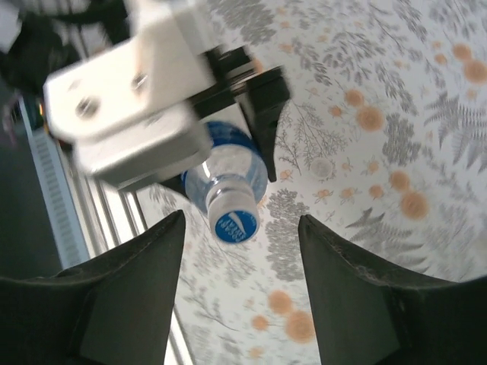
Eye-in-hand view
For a 4 cm opening, is the blue logo seen at (x=236, y=227) narrow enough? Write 1 for yes and 0 for no. 1
Quick check: how far is the blue logo seen at (x=236, y=227) from the bottle seen at (x=225, y=186)? Answer in a sentence. A straight line from the blue logo seen at (x=236, y=227) to the bottle seen at (x=225, y=186) would be 2.7 cm long.
The bottle — depth? Answer in a sentence. Along the camera's viewing axis, the bottle is 18.4 cm out.
